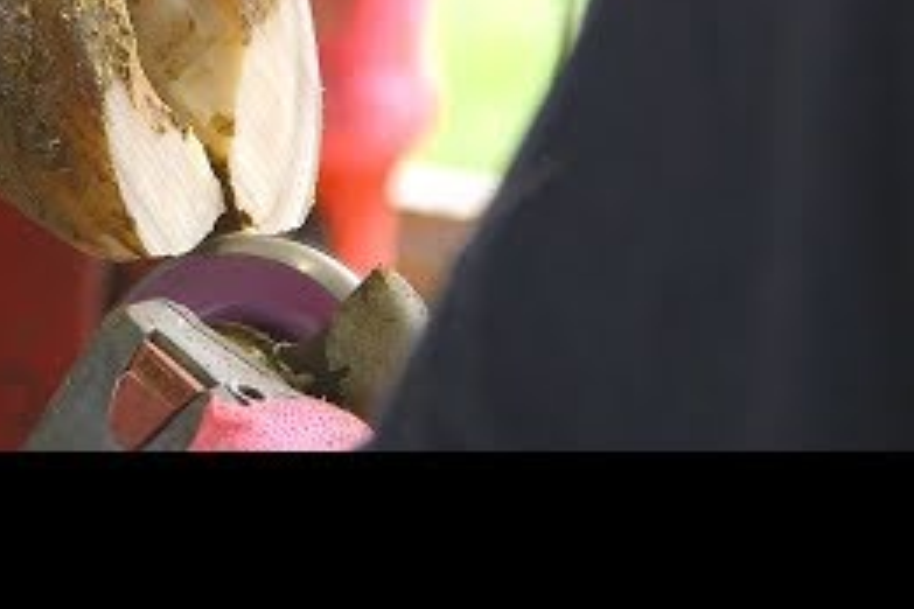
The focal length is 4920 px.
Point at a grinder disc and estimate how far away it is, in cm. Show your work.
Position in the image: (257, 285)
Opposite edges: (141, 281), (351, 292)
Apparent size = sqrt((351 - 141)**2 + (292 - 281)**2) = 210 px
Physical size ~ 9.7 cm
Distance from the camera = focal length * physical size / apparent size = 4920 * 9.7 / 210 = 227.3 cm
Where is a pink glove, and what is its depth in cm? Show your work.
Position in the image: (278, 428)
Opposite edges: (197, 428), (369, 428)
Apparent size = 369 - 197 = 172 px
Physical size ~ 7.3 cm
Distance from the camera = focal length * physical size / apparent size = 4920 * 7.3 / 172 = 208.8 cm
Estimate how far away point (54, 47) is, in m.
2.192
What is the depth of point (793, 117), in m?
1.624
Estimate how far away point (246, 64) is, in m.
2.269
